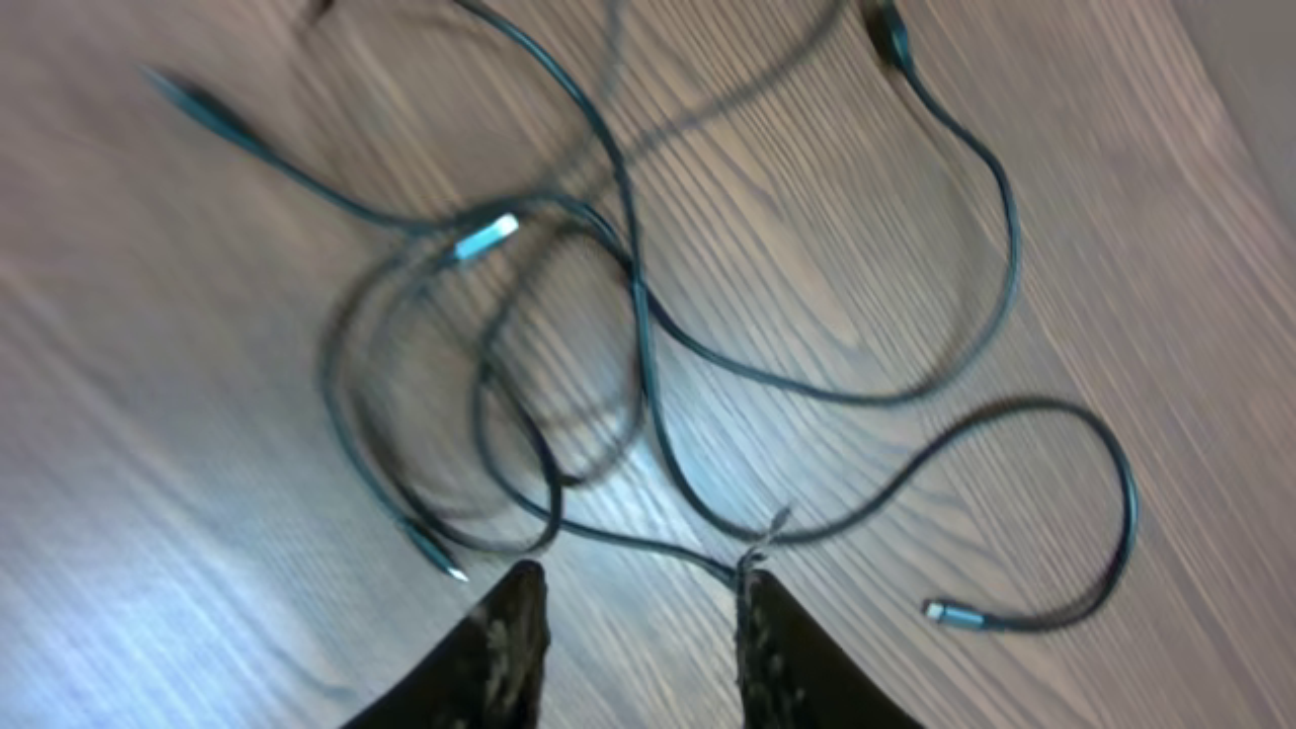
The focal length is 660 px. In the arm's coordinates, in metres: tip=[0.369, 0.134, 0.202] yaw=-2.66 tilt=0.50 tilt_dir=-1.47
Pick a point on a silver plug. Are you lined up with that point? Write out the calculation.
Silver plug: pixel (952, 610)
Going straight down, the gripper lands at: (555, 441)
Offset right in the image ≈ 0.204 m
Offset up in the image ≈ -0.089 m
Image right, in the arm's axes = (cos(yaw), sin(yaw)) = (cos(-2.66), sin(-2.66)) = (-0.886, -0.463)
Image up, in the arm's axes = (-sin(yaw), cos(yaw)) = (0.463, -0.886)
Move = offset right × image right + offset up × image up = 0.204 × (-0.886, -0.463) + (-0.089) × (0.463, -0.886) = (-0.222, -0.016) m
New position = tip + move = (0.369, 0.134) + (-0.222, -0.016) = (0.147, 0.118) m
Distance to move = √((-0.222)² + (-0.016)²) = 0.223 m
Lined up (within 0.02 m)? 0.223 ≥ 0.02, so no
